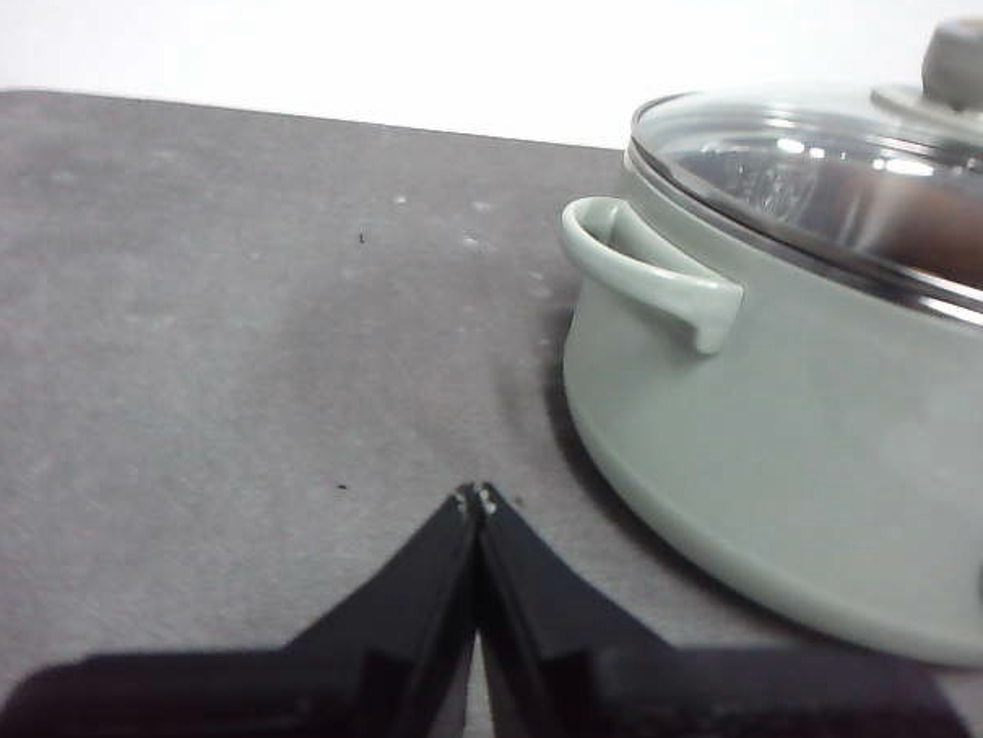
Prompt: What's the approach distance from the fingertips to the lid knob? Measure in inches. No need to be exact. Just the number.
Response: 6

Prompt: what in-plane offset gets the end effector aligned with the lid knob in the wrist cam view
Measure in inches. No need to be exact.
Response: right: 6; up: 3

